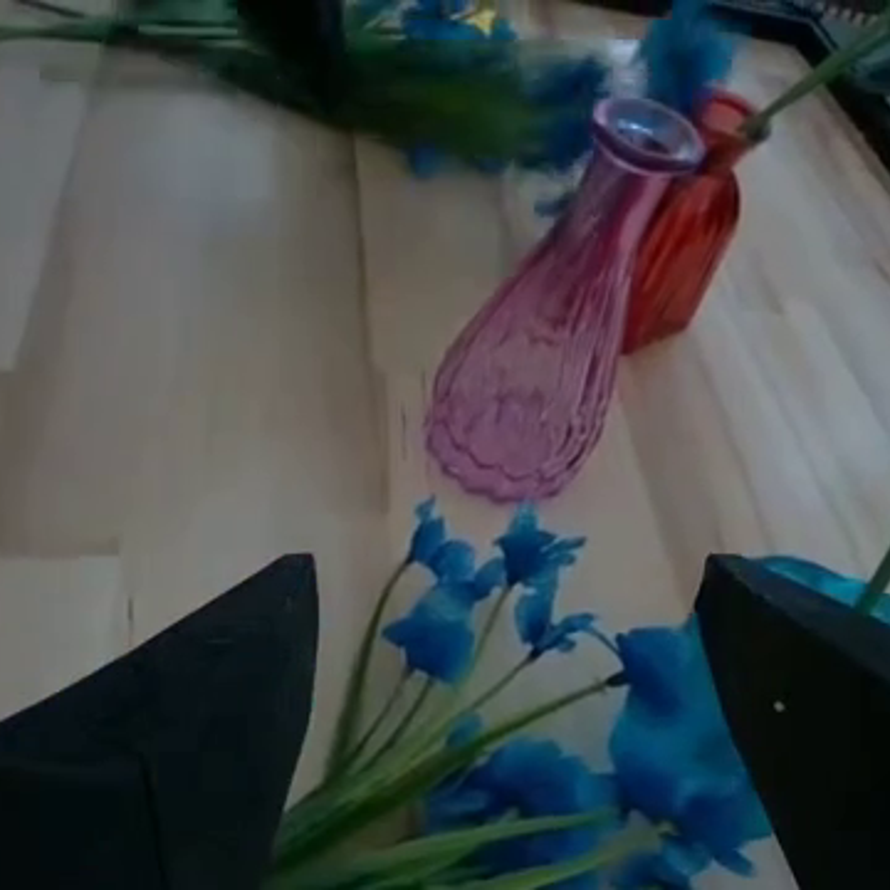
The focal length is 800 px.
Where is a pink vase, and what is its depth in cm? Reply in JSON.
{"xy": [525, 379], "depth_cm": 28.1}
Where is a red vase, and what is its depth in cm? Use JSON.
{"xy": [686, 238], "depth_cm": 34.0}
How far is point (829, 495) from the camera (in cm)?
35.6
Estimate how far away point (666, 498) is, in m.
0.332
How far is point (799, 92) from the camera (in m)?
0.301
